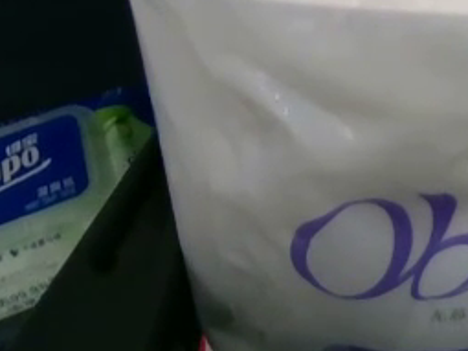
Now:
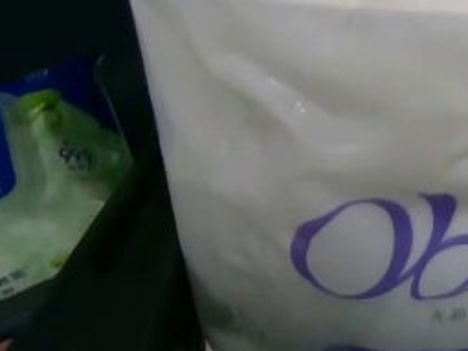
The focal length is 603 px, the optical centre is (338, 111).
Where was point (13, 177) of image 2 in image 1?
[86, 179]
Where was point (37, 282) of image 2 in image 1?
hidden
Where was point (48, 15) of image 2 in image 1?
[122, 45]
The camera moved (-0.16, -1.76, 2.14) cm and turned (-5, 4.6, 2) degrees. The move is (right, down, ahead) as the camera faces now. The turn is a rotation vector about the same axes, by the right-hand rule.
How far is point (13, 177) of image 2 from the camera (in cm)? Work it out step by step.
In image 1: (86, 179)
Lens distortion: small
Corrected for the turn = (86, 179) rotated by (5, -4.6, -2) degrees = (31, 138)
Disparity in y = 138 - 177 = -39 px
Pixels from centre = 138 - 111 = 27 px
Depth = (focal length × move down - pixels from centre × move ahead) / disparity = (603 × (-1.76) - 27 × 2.14) / (-39) = (-1061.28 - 57.78) / (-39) = -1119.06 / (-39) = 28.7 cm
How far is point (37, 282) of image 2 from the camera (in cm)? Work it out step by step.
In image 1: hidden, so can't triangulate
Depth by eye ≈ 29.0 cm
